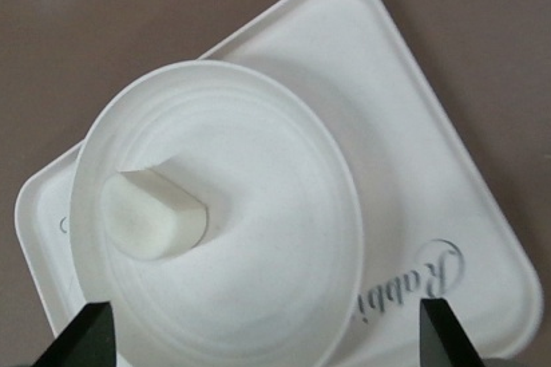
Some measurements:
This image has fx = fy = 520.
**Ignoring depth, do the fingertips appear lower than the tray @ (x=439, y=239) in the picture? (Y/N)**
Y

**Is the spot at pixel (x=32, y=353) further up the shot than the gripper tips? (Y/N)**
N

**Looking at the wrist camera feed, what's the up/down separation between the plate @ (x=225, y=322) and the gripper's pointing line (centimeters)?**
down 8.5

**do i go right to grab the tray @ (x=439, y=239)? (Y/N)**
Y

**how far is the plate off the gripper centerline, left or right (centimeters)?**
left 3.6

